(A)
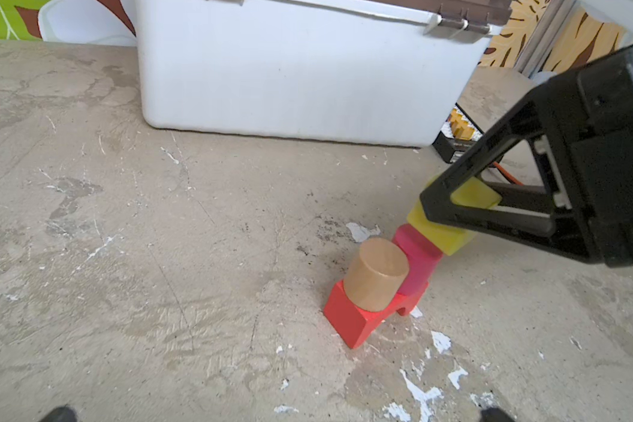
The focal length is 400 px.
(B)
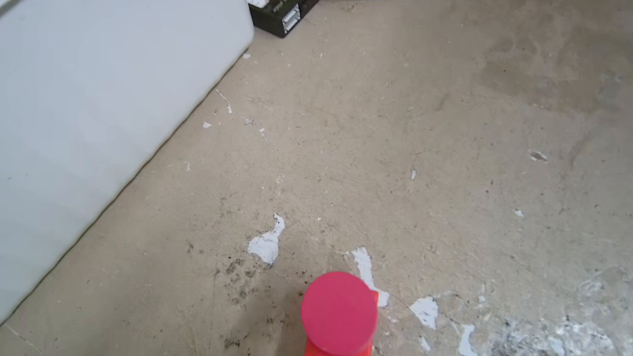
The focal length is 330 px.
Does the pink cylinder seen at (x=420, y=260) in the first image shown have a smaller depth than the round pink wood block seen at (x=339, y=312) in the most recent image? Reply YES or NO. NO
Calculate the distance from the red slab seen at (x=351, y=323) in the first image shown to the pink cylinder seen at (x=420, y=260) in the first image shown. 54 millimeters
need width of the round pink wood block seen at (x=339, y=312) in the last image 29 millimeters
